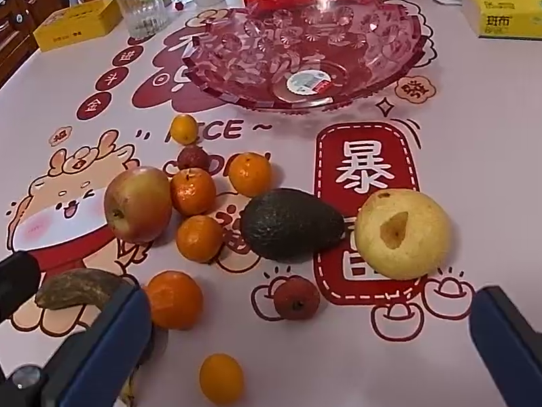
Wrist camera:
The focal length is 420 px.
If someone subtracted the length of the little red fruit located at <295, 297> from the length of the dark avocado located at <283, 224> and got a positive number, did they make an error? no
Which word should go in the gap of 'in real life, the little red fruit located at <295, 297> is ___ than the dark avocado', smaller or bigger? smaller
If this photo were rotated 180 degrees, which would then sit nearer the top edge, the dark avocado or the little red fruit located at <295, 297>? the little red fruit
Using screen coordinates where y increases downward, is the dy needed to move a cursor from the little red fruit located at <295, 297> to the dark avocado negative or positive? negative
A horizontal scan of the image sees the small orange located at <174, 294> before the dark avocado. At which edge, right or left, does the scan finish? right
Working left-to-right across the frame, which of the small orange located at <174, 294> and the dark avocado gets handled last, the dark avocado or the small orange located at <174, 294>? the dark avocado
